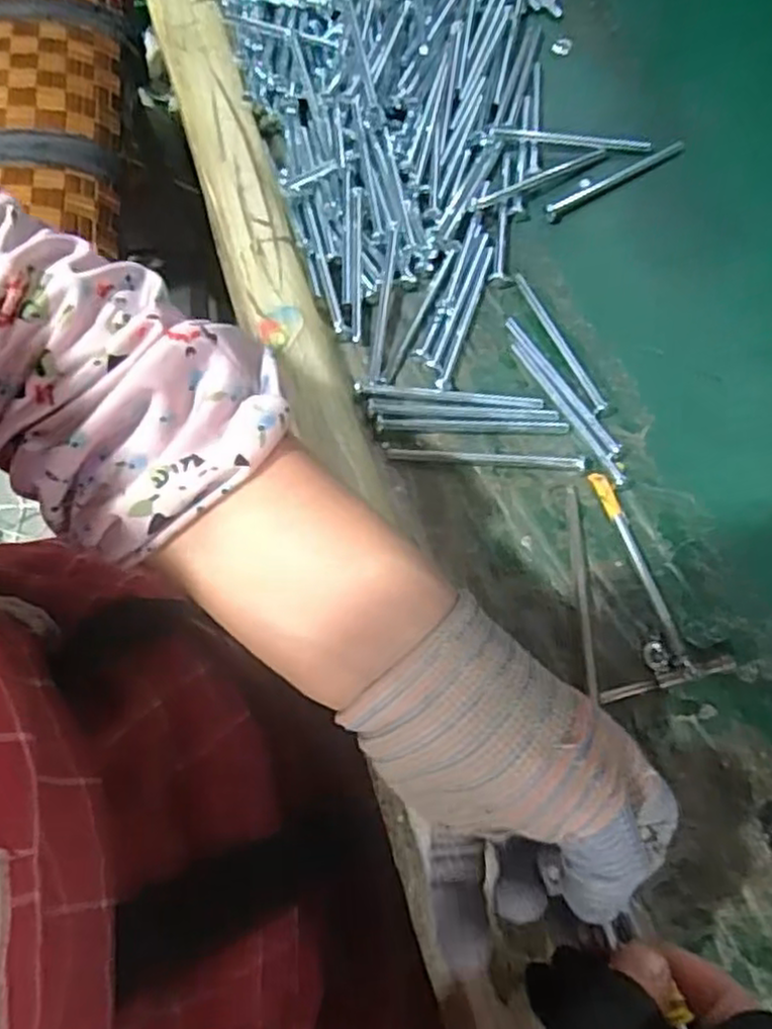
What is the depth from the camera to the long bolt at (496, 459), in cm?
38.6
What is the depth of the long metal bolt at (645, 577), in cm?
36.1
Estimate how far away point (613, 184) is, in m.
0.447
